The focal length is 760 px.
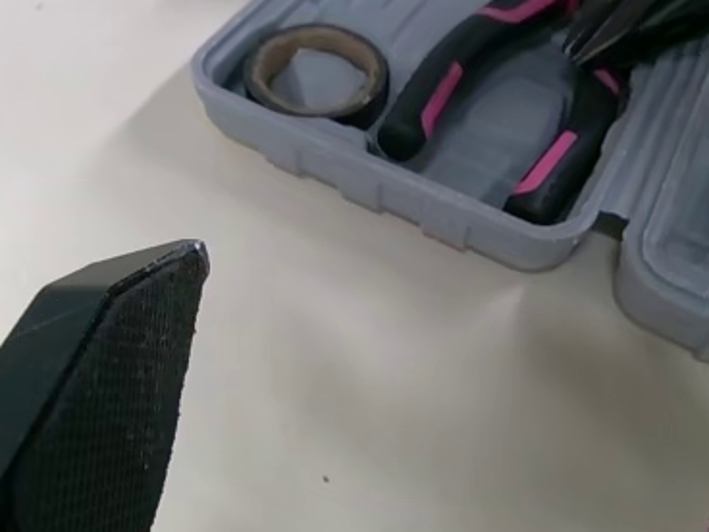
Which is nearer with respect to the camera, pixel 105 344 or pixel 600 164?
pixel 105 344

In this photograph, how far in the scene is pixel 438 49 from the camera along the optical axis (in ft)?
0.728

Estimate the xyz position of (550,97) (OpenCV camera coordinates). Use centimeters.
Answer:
(6.0, -5.2, 22.7)

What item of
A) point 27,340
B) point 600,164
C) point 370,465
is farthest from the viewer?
point 600,164

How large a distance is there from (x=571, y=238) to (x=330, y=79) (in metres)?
0.087

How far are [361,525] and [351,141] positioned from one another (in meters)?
0.099

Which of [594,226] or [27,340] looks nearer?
[27,340]

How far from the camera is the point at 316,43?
23.3 cm

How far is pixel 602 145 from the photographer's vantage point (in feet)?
0.682

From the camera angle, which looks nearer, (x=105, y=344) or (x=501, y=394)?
(x=105, y=344)

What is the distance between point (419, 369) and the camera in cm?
18.4

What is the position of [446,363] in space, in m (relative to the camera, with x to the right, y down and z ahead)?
(0.022, 0.023, 0.185)

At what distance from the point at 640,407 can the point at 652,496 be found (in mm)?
21

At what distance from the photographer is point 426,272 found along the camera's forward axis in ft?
0.650

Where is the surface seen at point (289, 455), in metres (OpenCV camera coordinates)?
(-0.014, 0.041, 0.172)

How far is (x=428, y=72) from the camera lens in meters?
0.215

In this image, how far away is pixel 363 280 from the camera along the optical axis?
0.645 ft

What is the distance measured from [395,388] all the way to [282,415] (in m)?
0.027

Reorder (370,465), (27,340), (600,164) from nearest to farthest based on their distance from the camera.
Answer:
(27,340), (370,465), (600,164)

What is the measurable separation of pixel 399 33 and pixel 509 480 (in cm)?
14.3

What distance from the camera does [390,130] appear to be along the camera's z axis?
206 mm

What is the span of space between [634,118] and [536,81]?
3.5 centimetres

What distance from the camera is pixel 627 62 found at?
0.221m
